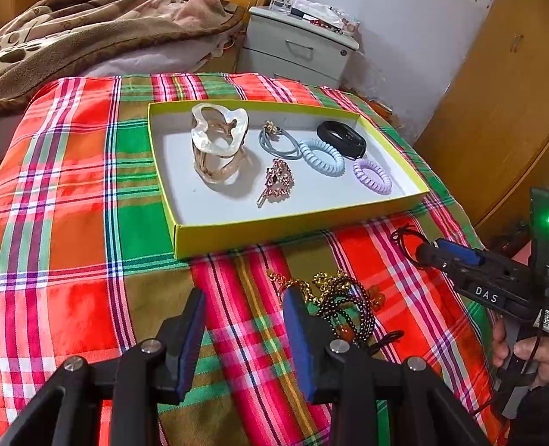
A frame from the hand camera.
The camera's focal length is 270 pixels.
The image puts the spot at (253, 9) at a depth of 70 cm.
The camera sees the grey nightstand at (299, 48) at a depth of 79 cm.
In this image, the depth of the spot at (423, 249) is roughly 24 cm.
